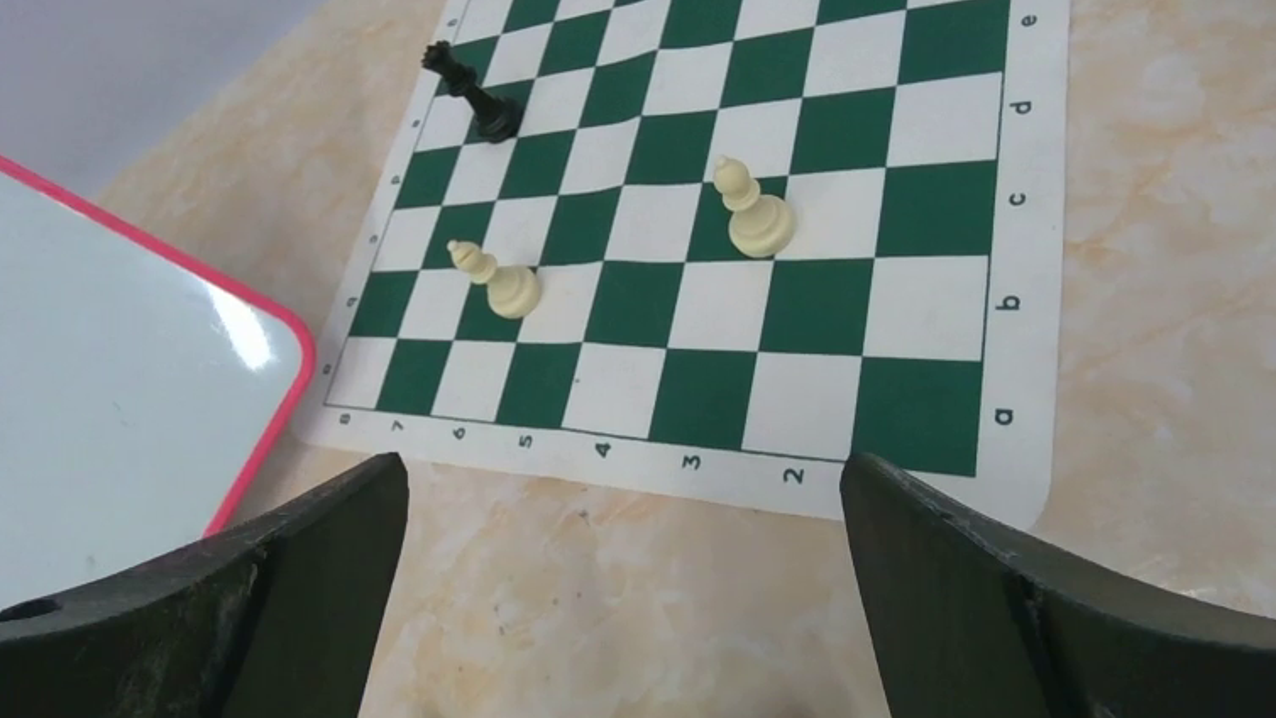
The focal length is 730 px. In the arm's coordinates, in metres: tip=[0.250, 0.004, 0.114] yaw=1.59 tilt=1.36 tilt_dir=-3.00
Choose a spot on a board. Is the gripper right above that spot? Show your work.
Board: at (704, 370)
Spot straight below the gripper: (783, 562)
Error right in the image ≈ -0.024 m
Error up in the image ≈ 0.071 m
Image right, in the arm's axes = (cos(yaw), sin(yaw)) = (cos(1.59), sin(1.59)) = (-0.019, 1.000)
Image up, in the arm's axes = (-sin(yaw), cos(yaw)) = (-1.000, -0.019)
Move = error right × image right + error up × image up = -0.024 × (-0.019, 1.000) + 0.071 × (-1.000, -0.019) = (-0.071, -0.025) m
Target = tip + move = (0.250, 0.004) + (-0.071, -0.025) = (0.179, -0.021) m
Length of the move = √((-0.071)² + (-0.025)²) = 0.075 m
Lined up (within 0.02 m)? 0.075 ≥ 0.02, so no
